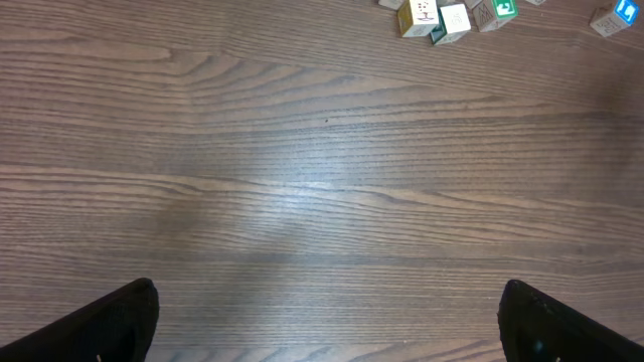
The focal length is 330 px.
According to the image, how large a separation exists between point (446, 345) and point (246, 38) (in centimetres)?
39.0

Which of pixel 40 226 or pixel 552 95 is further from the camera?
pixel 552 95

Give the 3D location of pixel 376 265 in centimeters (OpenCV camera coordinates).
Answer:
(5.6, 8.8, 34.4)

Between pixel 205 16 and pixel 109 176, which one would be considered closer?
pixel 109 176

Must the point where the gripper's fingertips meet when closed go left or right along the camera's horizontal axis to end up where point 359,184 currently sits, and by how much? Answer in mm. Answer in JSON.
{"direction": "right", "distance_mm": 39}

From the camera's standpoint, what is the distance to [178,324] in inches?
11.82

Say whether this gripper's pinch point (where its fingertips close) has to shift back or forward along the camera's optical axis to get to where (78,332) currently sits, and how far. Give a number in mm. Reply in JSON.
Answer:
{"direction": "back", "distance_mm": 32}

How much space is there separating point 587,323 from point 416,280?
0.984 feet

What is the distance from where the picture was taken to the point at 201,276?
0.307 metres

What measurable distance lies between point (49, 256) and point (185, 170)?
0.441ft

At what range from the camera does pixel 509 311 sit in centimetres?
8.3

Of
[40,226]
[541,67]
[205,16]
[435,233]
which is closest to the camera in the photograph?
[40,226]

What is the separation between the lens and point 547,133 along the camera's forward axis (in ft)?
1.318

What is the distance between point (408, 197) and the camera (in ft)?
1.170

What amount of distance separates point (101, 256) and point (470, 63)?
437 mm

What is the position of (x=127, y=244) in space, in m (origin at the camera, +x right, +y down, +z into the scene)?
(-0.178, 0.057, 0.294)

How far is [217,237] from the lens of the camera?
312mm

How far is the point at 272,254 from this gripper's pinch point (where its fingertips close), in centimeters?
23.5

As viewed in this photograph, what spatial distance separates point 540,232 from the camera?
391mm

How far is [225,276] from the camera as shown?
312 millimetres

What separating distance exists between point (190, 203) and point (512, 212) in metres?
0.358

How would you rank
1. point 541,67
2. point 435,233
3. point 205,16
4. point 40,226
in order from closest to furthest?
point 40,226
point 205,16
point 435,233
point 541,67

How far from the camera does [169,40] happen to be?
31.4 centimetres

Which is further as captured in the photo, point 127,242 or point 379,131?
point 379,131

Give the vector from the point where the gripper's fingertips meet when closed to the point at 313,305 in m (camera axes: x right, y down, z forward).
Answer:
(-0.009, 0.090, 0.233)

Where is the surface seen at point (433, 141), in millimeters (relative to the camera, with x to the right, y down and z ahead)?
(124, -46, 367)

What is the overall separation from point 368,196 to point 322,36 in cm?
17.8
